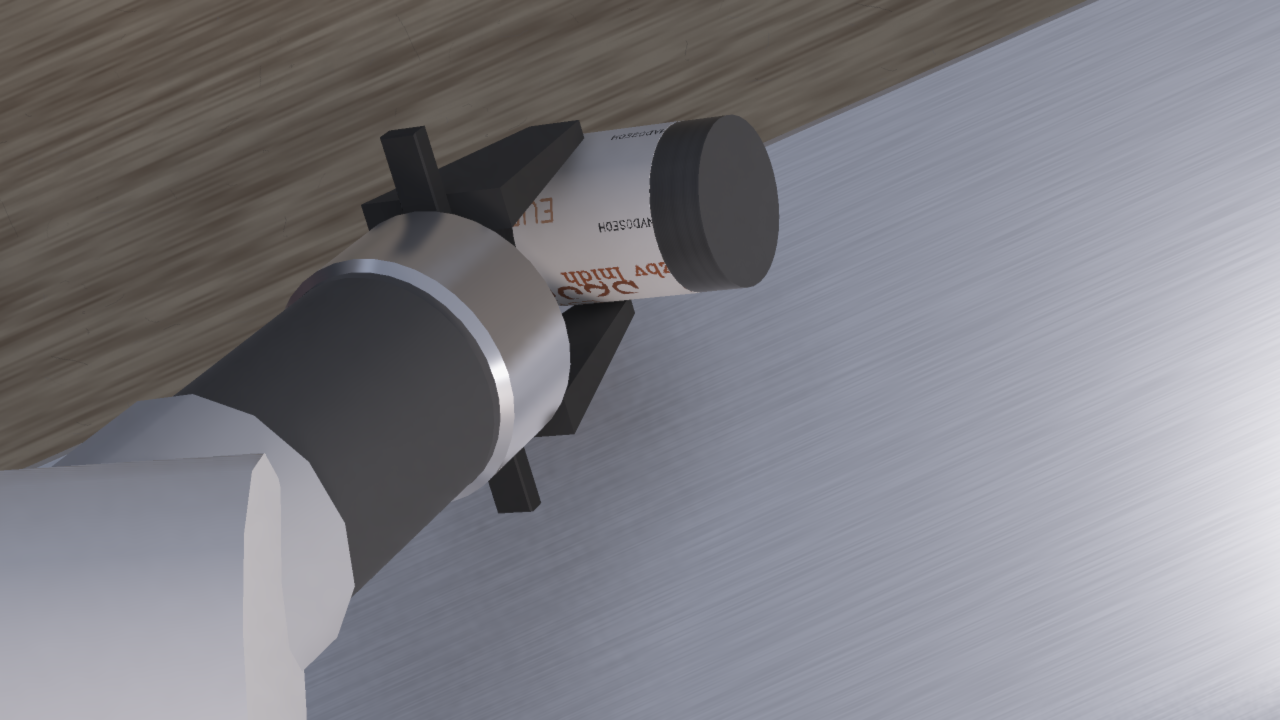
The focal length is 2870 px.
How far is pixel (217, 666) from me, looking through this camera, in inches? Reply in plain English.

The z-distance from the camera to pixel (217, 666) is 22in.

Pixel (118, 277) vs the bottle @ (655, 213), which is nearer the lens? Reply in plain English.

Of pixel (118, 277) and the bottle @ (655, 213), the lower depth value goes to the bottle @ (655, 213).

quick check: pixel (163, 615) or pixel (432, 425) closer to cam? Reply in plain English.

Measured from the camera, the closer of pixel (163, 615) and pixel (432, 425) is pixel (163, 615).

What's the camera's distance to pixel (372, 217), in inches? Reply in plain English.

In camera coordinates, pixel (372, 217) has a depth of 30in.

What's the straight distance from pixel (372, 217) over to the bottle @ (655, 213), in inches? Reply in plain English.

Measured in 3D, the distance from pixel (372, 217) to the bottle @ (655, 213) is 3in.

